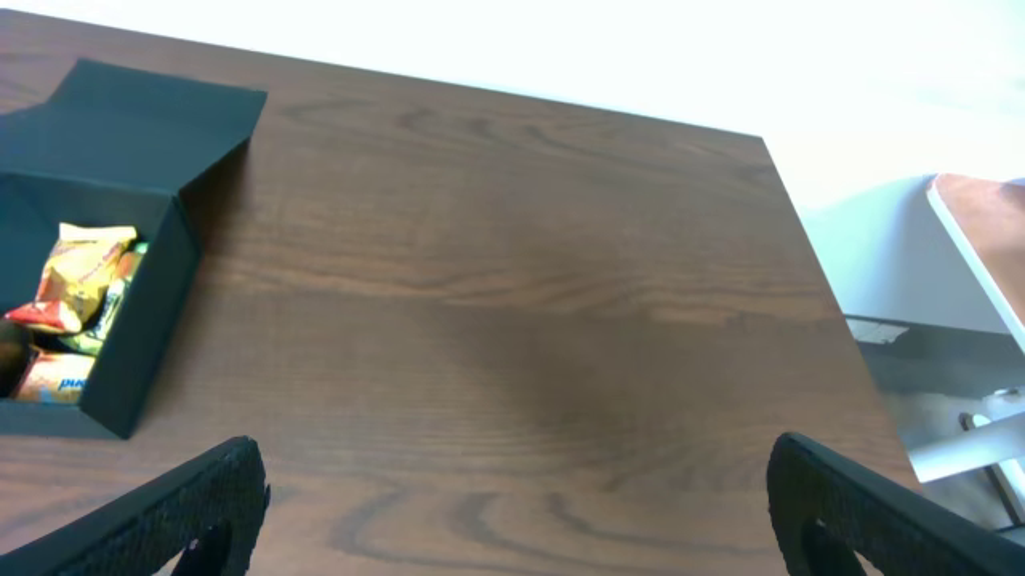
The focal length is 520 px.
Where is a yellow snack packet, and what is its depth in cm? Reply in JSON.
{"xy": [87, 250], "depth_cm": 43.1}
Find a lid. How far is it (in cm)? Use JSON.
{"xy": [133, 128], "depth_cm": 54.6}
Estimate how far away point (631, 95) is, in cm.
74.3
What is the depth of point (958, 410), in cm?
178.6
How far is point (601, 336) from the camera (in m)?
0.541
